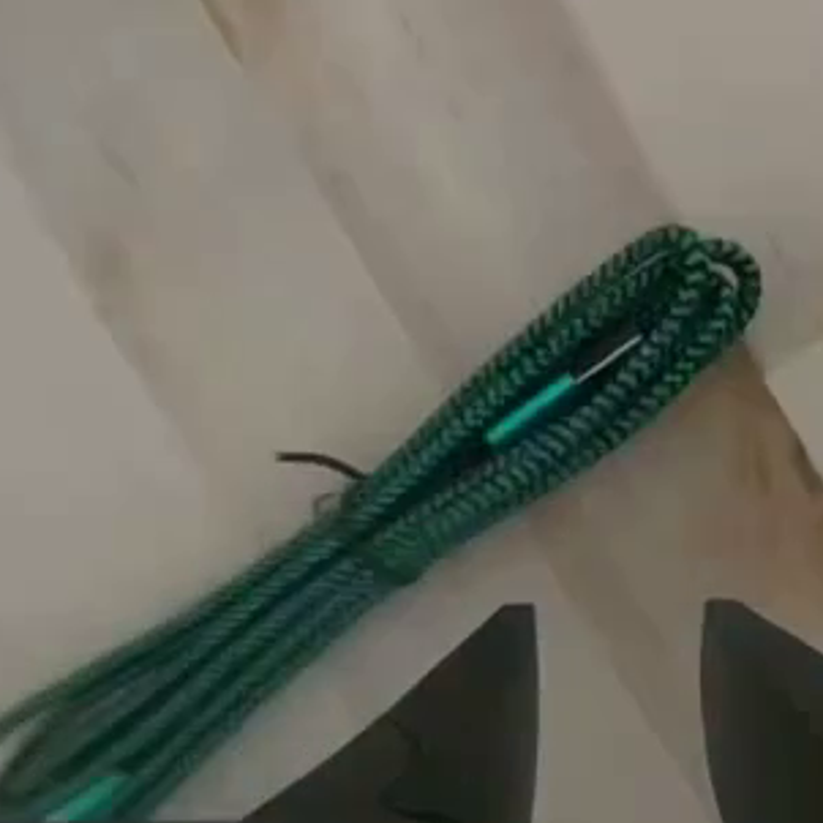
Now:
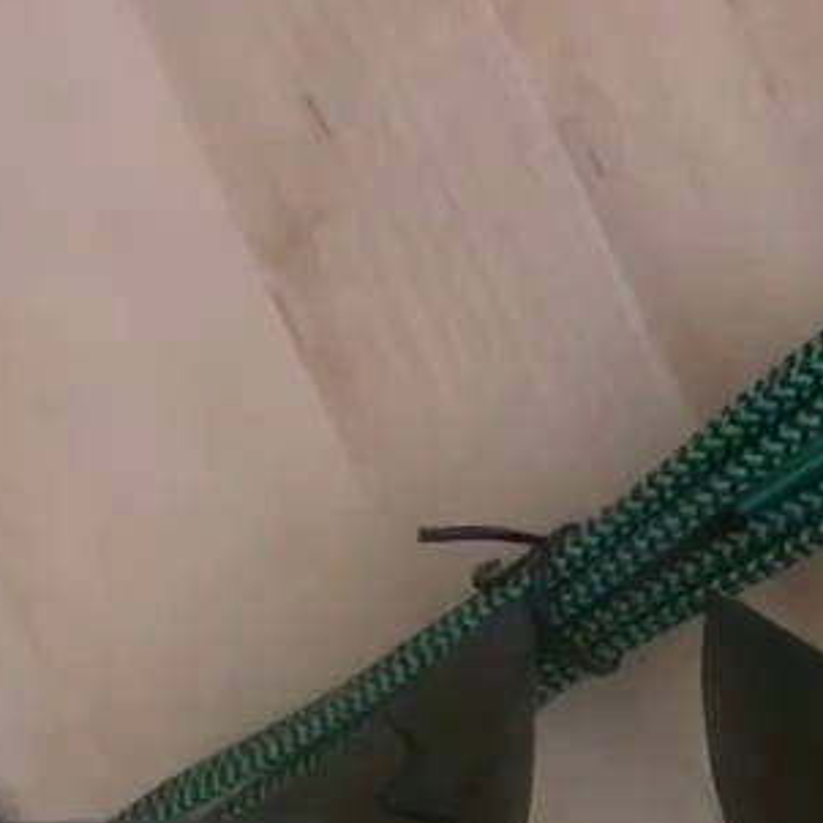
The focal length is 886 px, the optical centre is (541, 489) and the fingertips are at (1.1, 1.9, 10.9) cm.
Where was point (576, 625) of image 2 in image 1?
[386, 545]
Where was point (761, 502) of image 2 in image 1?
[506, 437]
